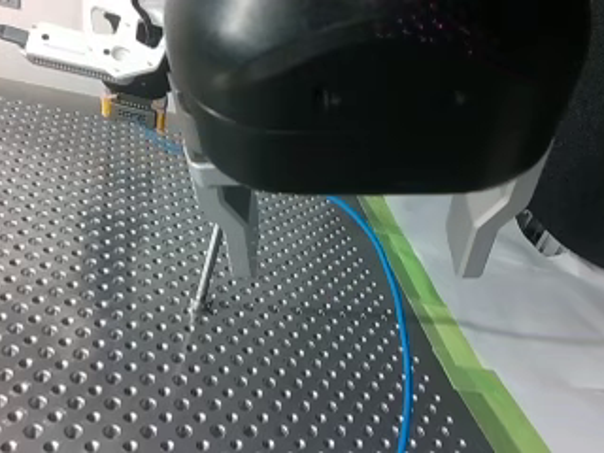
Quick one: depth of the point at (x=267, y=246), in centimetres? 54.1 centimetres
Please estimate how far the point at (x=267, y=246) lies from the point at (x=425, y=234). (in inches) 8.9 inches
